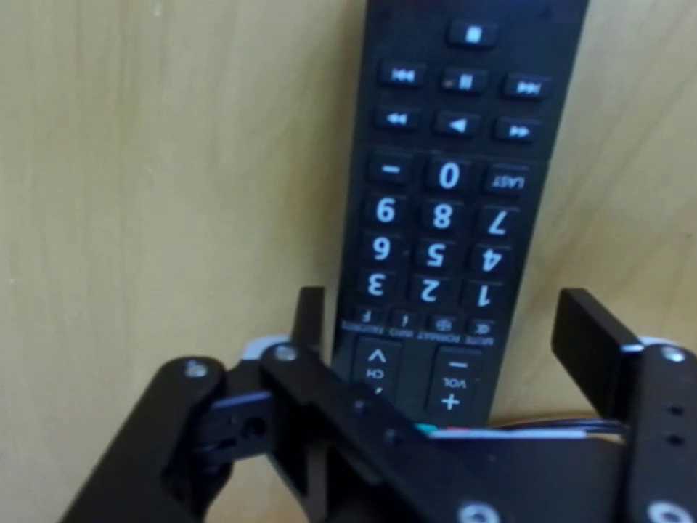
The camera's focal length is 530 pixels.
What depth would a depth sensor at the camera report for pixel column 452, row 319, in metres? About 0.148 meters
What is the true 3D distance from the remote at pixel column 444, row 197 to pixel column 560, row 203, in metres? About 0.048 meters
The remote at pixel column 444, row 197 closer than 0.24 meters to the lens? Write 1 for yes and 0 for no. 1
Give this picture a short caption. Robot gripper over a black remote control
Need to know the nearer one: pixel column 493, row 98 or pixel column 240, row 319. Pixel column 493, row 98
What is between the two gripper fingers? The lower end of the remote
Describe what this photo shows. A black remote control with white-labelled buttons lies on a light wood-grain surface, appearing upside down to the camera. A black gripper with two fingers reaches in from the bottom of the view, with one finger on each side of the remote's lower end.
